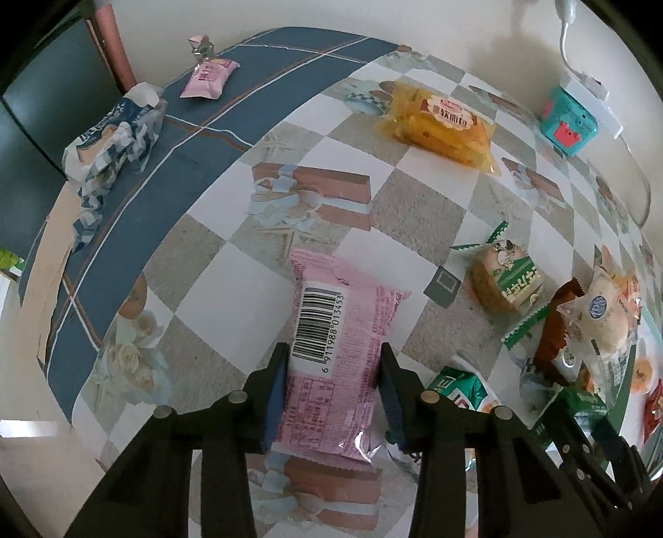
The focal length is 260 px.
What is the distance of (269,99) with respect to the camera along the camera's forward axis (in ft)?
0.703

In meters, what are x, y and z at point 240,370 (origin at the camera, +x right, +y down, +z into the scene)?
(-0.053, 0.051, 0.138)

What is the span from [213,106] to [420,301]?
29.2 centimetres

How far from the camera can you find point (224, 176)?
0.179 m

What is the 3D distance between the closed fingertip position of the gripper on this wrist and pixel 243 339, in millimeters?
53

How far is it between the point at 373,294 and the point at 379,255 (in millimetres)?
55

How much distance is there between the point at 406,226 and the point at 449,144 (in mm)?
88

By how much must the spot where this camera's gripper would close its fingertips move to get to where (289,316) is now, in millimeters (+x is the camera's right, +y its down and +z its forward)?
(-24, -16, 18)

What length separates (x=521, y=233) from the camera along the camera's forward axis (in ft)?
0.563

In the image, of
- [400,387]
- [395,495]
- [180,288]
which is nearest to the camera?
[400,387]

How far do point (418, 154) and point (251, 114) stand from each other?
0.549 feet

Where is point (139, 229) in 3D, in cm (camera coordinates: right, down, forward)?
(-15.9, -4.6, 16.5)

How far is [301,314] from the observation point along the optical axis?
0.357 ft

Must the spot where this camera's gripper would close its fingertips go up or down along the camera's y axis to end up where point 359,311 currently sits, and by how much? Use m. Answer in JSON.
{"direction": "up", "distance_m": 0.023}

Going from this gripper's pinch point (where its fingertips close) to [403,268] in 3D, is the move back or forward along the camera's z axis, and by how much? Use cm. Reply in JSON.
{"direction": "forward", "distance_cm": 2.9}

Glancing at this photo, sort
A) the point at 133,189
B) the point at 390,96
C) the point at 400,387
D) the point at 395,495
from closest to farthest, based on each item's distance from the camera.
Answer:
the point at 400,387
the point at 395,495
the point at 133,189
the point at 390,96

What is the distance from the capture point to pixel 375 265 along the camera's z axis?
159 millimetres

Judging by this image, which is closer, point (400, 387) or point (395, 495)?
point (400, 387)

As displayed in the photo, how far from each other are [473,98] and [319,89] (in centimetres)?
21.1

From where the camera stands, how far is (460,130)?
0.156 m

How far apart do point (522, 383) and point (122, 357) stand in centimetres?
29.3

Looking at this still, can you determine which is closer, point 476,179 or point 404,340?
point 404,340

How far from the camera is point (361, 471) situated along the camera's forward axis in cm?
12.1

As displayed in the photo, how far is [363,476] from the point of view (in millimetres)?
120

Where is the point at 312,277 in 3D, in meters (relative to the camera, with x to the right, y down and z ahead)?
(-0.008, -0.003, 0.114)

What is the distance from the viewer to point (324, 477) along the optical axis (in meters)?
0.119

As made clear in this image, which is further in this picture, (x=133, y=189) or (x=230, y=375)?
(x=133, y=189)
